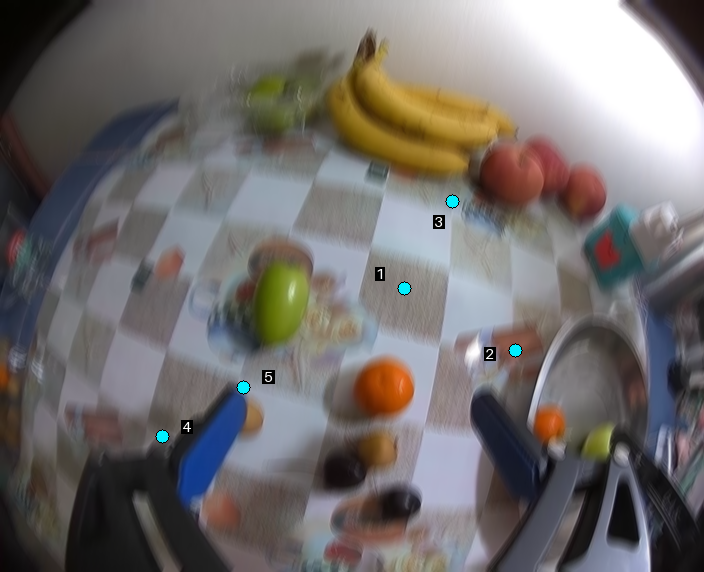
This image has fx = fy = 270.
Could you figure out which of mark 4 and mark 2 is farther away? mark 2
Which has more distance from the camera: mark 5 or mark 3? mark 3
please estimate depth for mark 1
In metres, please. roughly 0.204 metres
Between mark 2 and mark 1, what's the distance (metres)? roughly 0.109 metres
